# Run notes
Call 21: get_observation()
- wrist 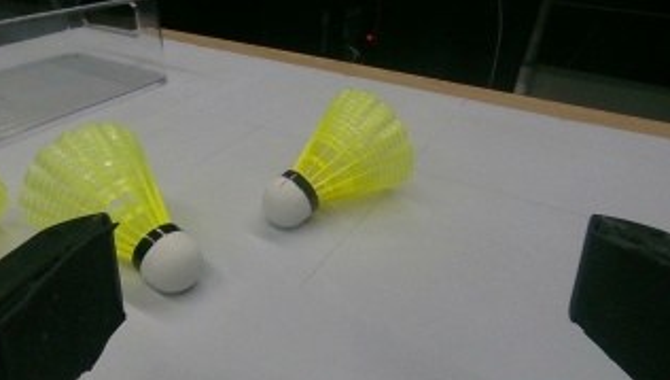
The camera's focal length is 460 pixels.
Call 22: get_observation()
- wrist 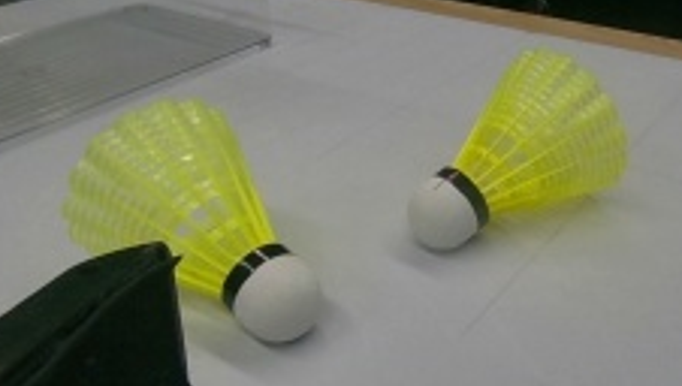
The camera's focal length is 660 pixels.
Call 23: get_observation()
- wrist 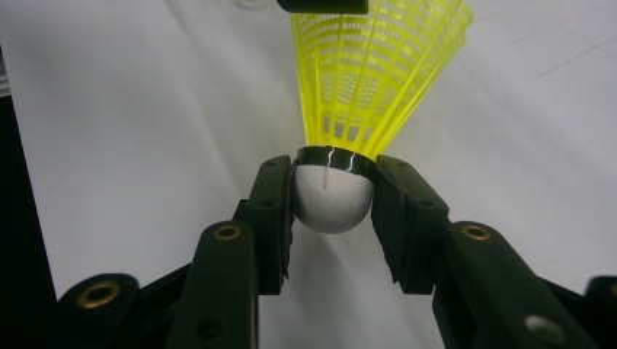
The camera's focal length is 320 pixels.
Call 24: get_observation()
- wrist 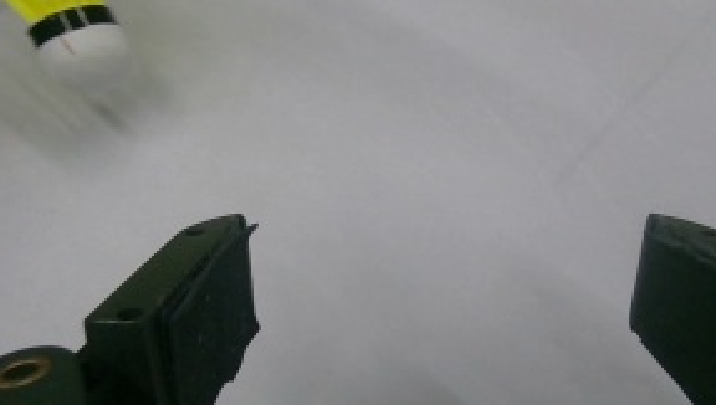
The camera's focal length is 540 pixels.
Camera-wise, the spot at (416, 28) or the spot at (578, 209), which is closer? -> the spot at (578, 209)
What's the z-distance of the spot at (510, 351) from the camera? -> 139 mm
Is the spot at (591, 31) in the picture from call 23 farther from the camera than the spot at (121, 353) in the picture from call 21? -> yep
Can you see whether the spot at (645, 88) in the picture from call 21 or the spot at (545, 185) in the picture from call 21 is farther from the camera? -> the spot at (645, 88) in the picture from call 21
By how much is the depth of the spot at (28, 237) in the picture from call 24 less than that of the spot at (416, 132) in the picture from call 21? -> 186 mm
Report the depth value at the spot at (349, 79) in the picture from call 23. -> 93 mm
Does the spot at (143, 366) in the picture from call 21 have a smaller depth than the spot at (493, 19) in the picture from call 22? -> yep
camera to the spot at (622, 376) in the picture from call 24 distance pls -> 133 mm
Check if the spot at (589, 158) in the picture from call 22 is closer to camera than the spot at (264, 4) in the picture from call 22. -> yep
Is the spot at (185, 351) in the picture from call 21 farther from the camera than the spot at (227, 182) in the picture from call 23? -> yep
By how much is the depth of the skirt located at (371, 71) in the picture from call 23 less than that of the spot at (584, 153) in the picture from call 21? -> 255 mm
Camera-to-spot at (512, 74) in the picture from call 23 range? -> 194 mm
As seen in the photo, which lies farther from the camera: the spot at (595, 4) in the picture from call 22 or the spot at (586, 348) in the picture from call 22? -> the spot at (595, 4) in the picture from call 22
